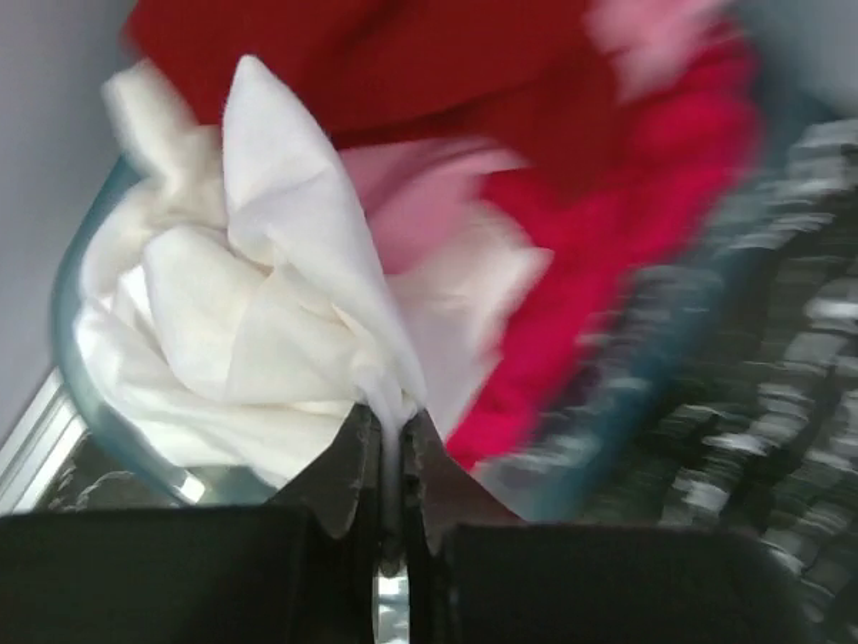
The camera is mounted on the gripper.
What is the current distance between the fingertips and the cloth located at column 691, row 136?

The cloth located at column 691, row 136 is located 20.8 cm from the end effector's fingertips.

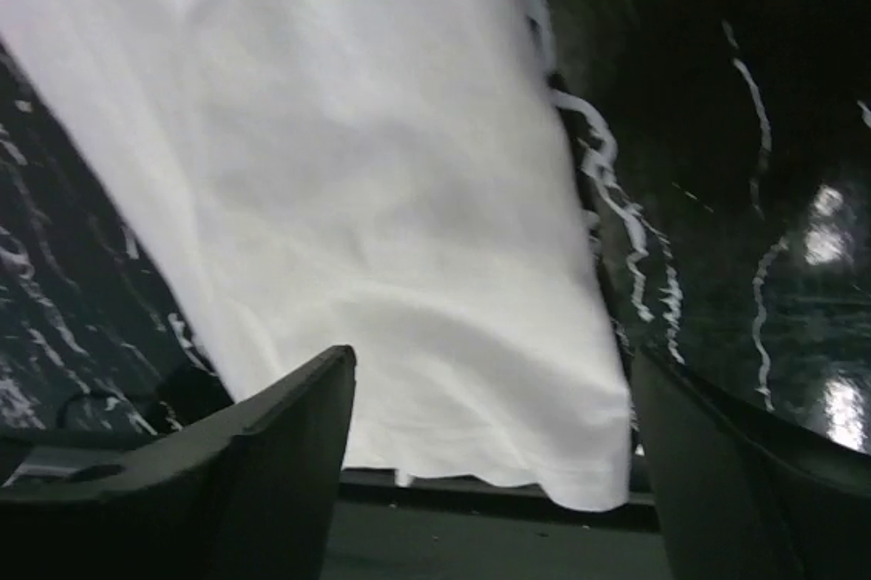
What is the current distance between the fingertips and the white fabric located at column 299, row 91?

The white fabric located at column 299, row 91 is located 11.8 cm from the end effector's fingertips.

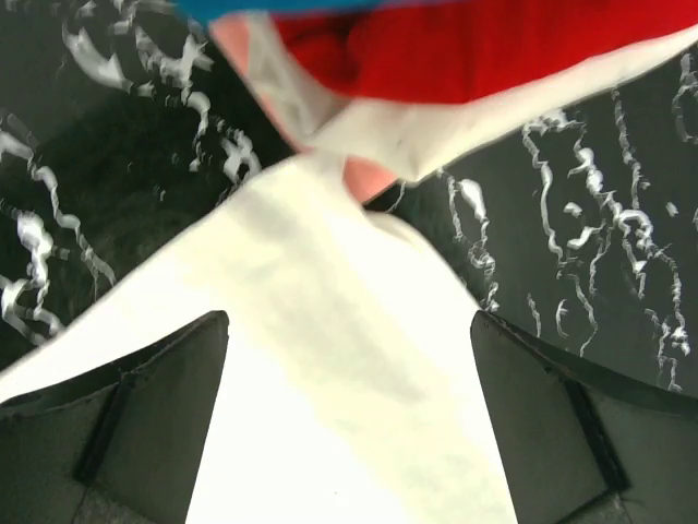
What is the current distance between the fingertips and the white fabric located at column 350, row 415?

The white fabric located at column 350, row 415 is located 14.5 cm from the end effector's fingertips.

